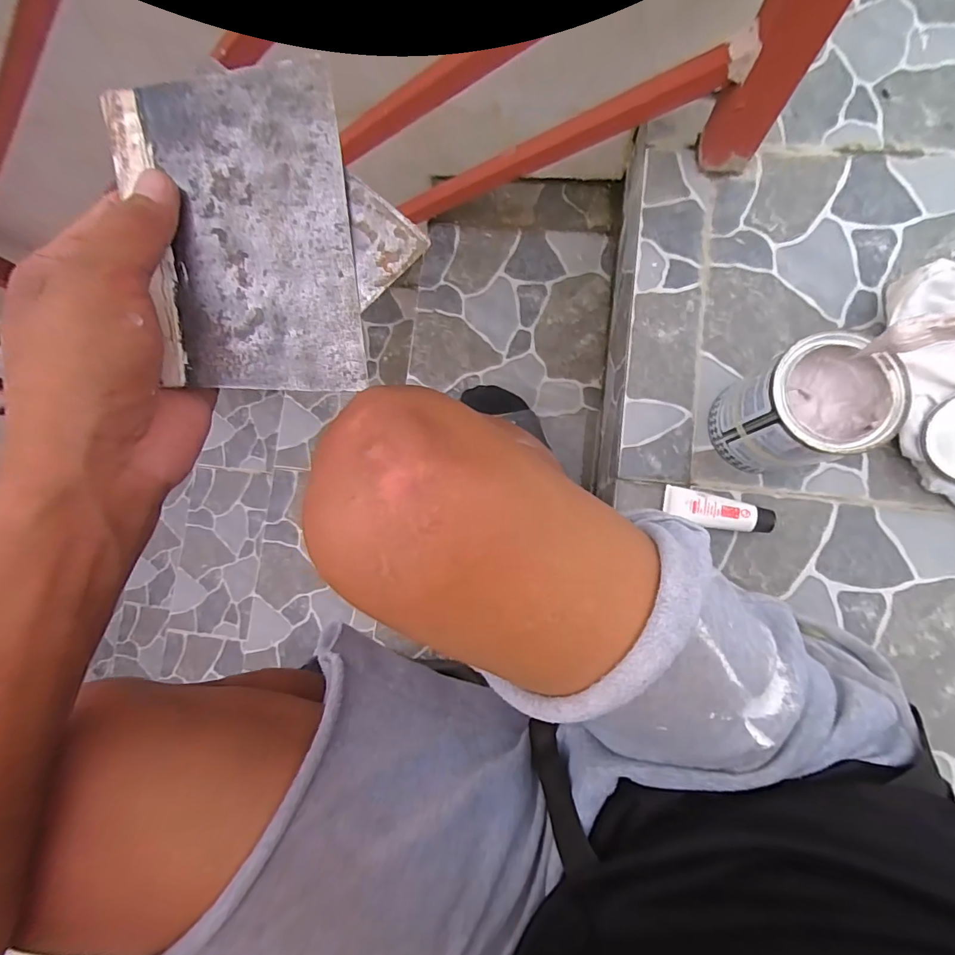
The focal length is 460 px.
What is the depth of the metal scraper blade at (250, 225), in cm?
20.8
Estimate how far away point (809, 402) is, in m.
0.39
